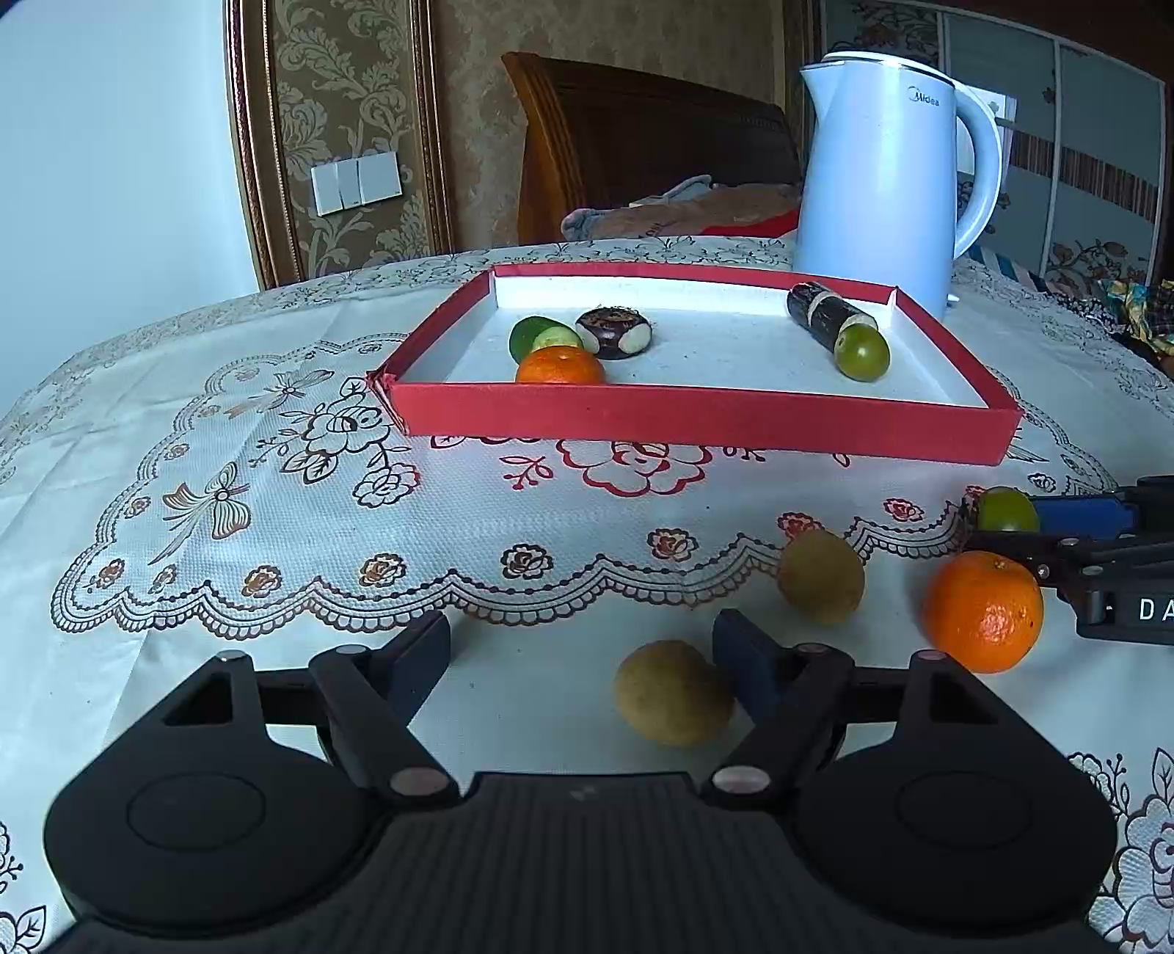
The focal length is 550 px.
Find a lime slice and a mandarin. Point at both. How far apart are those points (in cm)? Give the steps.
Lime slice: at (527, 329), depth ≈ 28.7 cm
Mandarin: at (560, 362), depth ≈ 24.5 cm
Offset across the image ≈ 3.4 cm
Depth offset = 28.7 - 24.5 = 4.2 cm
Straight-line distance = sqrt(offset across the image^2 + depth offset^2) = sqrt(3.4^2 + 4.2^2) = 5.4 cm
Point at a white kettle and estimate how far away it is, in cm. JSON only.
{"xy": [878, 213], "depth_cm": 34.8}
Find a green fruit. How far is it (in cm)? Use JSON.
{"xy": [862, 349], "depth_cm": 27.8}
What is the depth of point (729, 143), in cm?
163.4
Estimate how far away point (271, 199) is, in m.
0.683
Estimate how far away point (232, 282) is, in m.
0.719
